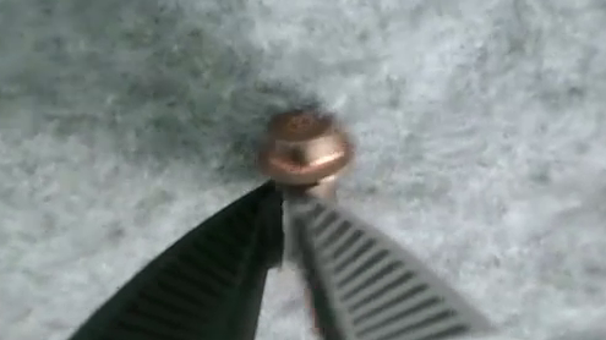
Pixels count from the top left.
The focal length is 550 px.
Question: Range to the bolt?
Answer: That's 10.9 centimetres.

Question: Find the true width of the bolt.
Answer: Best guess: 1.9 centimetres.

